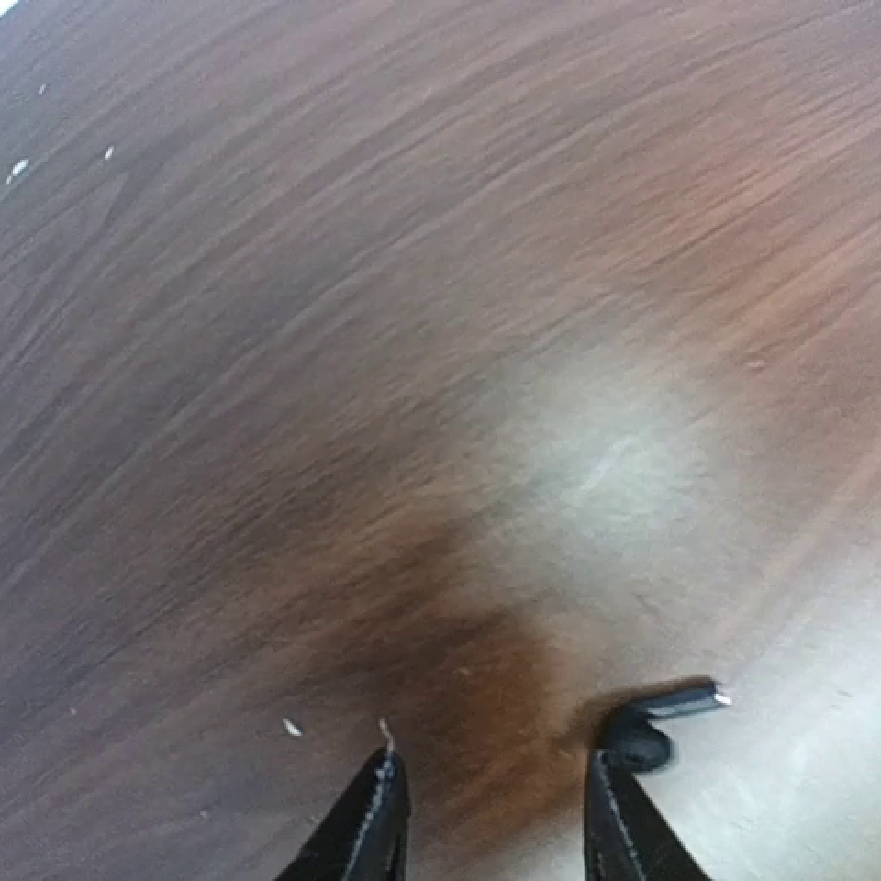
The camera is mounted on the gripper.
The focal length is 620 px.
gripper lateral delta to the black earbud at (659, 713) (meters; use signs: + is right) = 0.037
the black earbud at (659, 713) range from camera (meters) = 0.127
